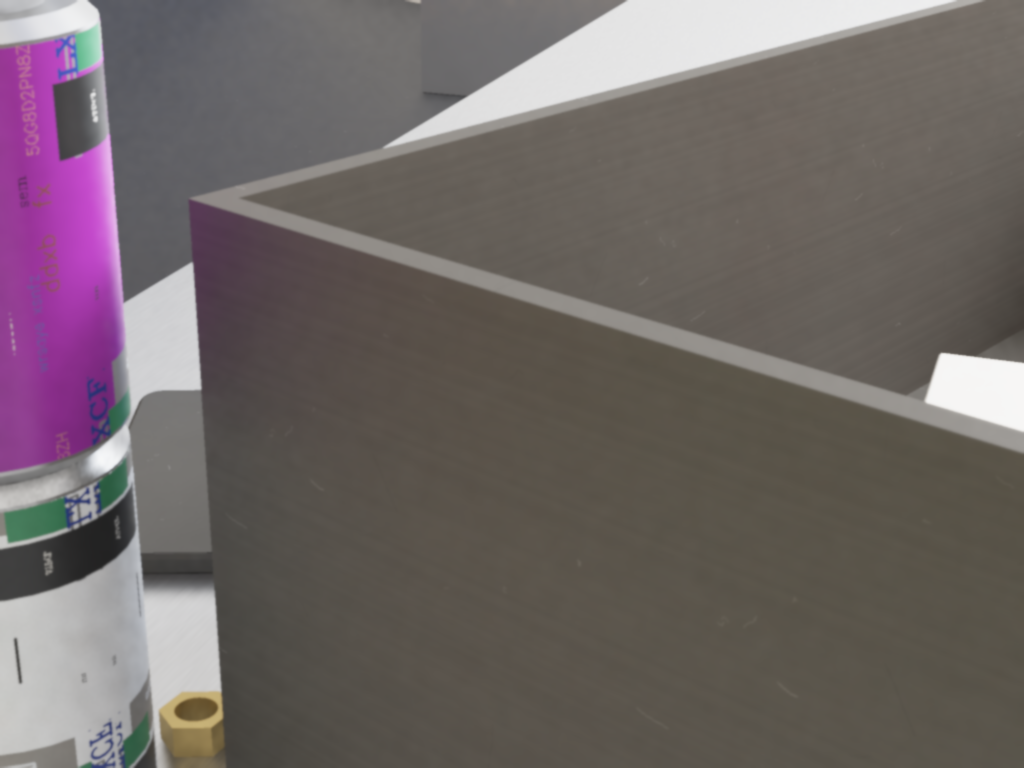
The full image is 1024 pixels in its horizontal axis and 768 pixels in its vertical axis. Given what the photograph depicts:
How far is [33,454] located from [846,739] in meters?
0.202

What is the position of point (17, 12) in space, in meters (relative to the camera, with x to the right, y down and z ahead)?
(-0.112, -0.084, 0.385)

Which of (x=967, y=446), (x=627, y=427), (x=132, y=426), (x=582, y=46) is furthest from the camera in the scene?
(x=582, y=46)

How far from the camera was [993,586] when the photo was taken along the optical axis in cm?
30.1

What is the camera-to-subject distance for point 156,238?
296.6 centimetres

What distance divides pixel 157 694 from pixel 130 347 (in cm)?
30.2

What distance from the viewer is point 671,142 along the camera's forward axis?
56.2 centimetres

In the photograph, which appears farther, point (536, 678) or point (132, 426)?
point (132, 426)

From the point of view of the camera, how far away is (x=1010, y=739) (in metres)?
0.308

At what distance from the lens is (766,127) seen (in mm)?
603

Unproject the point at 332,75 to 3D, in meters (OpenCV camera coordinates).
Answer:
(-0.442, -0.760, 4.195)

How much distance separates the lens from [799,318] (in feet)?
2.152

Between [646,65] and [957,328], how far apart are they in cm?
67.6

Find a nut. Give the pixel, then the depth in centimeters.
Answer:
(193, 724), 49.3 centimeters

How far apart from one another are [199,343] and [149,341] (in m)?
0.376

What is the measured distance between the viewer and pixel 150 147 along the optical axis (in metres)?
3.539

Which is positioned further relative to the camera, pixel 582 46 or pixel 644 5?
pixel 644 5

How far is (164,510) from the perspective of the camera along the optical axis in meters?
0.624
